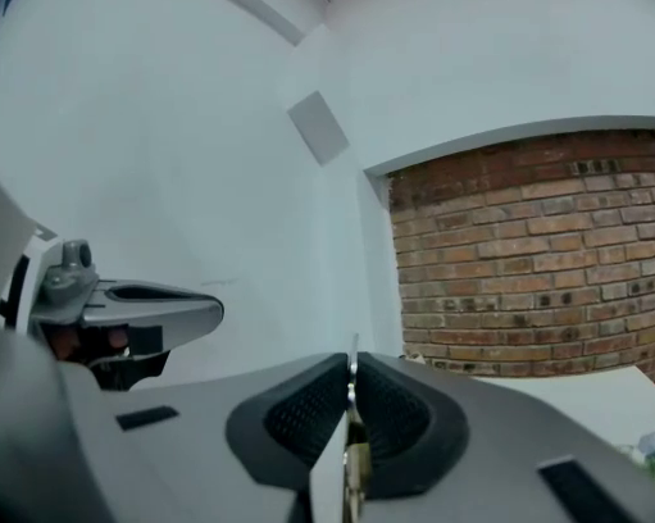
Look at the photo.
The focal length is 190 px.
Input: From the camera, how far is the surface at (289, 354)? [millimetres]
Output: That's 526 mm.
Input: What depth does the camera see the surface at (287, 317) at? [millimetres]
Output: About 542 mm from the camera.
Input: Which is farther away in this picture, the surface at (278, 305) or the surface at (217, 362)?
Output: The surface at (278, 305) is deeper.
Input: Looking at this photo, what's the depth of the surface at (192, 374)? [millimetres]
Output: About 336 mm from the camera.
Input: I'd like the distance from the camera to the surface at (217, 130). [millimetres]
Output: Somewhere near 419 mm.
